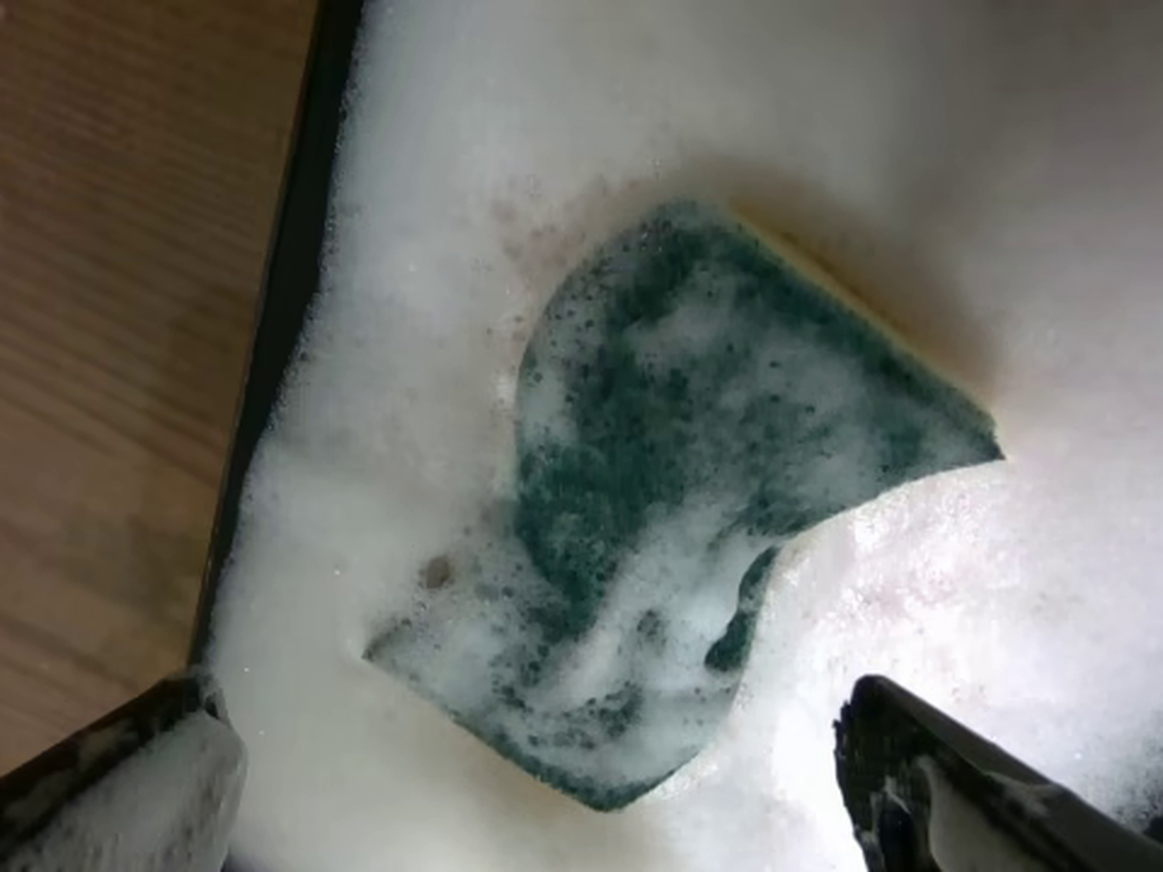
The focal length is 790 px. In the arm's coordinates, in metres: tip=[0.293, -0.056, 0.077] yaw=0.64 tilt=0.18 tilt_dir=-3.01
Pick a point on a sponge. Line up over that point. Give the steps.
Sponge: pixel (720, 485)
Where the gripper would land: (585, 462)
Error right in the picture ≈ 0.028 m
Error up in the picture ≈ -0.002 m
Picture right, in the arm's axes = (cos(yaw), sin(yaw)) = (cos(0.64), sin(0.64)) = (0.802, 0.597)
Picture up, in the arm's axes = (-sin(yaw), cos(yaw)) = (-0.597, 0.802)
Move = error right × picture right + error up × picture up = 0.028 × (0.802, 0.597) + (-0.002) × (-0.597, 0.802) = (0.024, 0.015) m
Target = tip + move = (0.293, -0.056) + (0.024, 0.015) = (0.317, -0.041) m
Length of the move = √(0.024² + 0.015²) = 0.028 m
Lined up before moving (within 0.02 m)? 0.028 ≥ 0.02, so no
